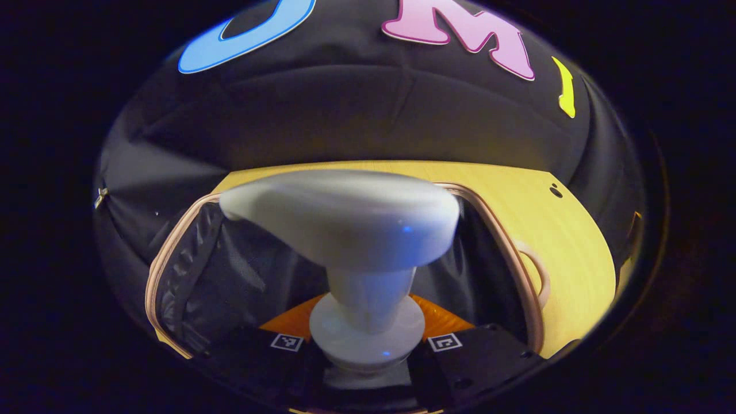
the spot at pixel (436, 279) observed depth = 8 inches
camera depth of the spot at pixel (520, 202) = 13 inches
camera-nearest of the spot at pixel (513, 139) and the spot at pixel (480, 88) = the spot at pixel (480, 88)
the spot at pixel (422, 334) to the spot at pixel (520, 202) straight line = 17 inches
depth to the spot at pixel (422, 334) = 3 inches
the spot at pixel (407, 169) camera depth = 16 inches
